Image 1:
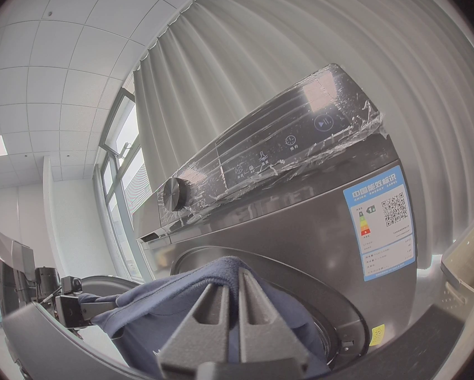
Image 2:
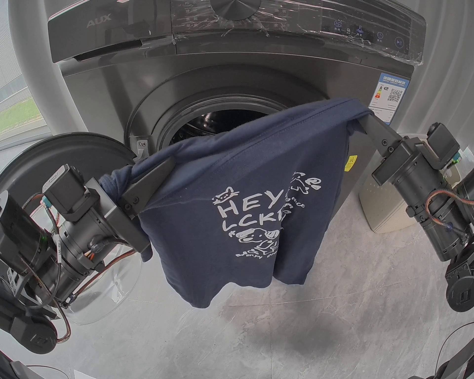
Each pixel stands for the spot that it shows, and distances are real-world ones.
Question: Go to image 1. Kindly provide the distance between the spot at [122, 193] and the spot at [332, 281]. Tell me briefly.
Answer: About 2.68m, straight-line.

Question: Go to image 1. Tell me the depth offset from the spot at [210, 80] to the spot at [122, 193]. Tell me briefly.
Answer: It's 1.15m deeper.

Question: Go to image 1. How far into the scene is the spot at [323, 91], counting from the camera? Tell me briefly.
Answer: Looks like 0.12m.

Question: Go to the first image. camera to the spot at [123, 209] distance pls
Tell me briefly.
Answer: About 1.89m.

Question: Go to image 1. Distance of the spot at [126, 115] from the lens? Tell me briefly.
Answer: Roughly 1.60m.

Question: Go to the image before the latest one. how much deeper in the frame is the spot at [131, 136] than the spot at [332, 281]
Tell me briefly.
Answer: By about 1.45m.

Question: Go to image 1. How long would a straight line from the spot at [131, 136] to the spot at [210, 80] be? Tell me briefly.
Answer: approx 1.47m

